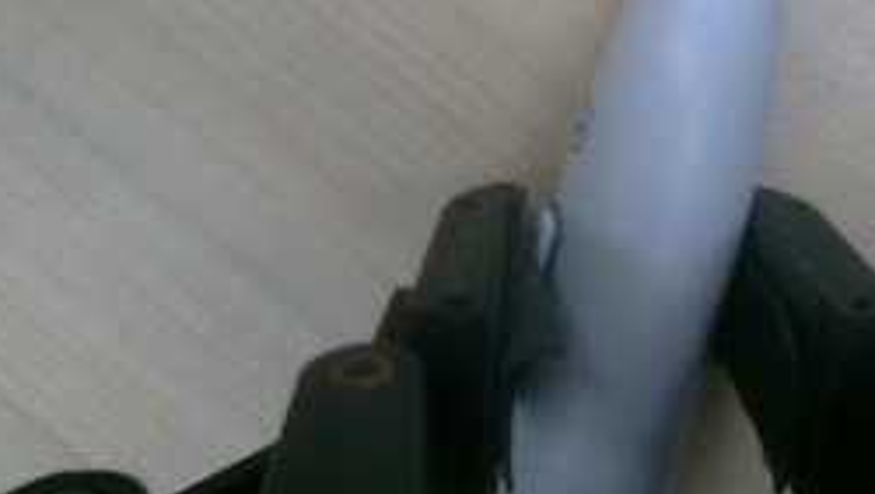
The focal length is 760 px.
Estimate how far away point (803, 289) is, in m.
0.076
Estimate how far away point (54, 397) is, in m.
0.124
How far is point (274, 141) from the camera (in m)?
0.116
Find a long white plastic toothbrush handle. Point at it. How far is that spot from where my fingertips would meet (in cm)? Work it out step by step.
Where the fingertips would meet: pixel (611, 250), depth ~ 11.2 cm
Long white plastic toothbrush handle: pixel (677, 155), depth ~ 8.2 cm
Forward = object depth - fingertip depth = 8.2 - 11.2 = -3.0 cm
Right of the fingertips ~ 0.5 cm
Down from the fingertips ~ -1.2 cm
Total distance = sqrt(forward**2 + right**2 + down**2) = sqrt((-3.0)**2 + 0.5**2 + (-1.2)**2) = 3.3 cm
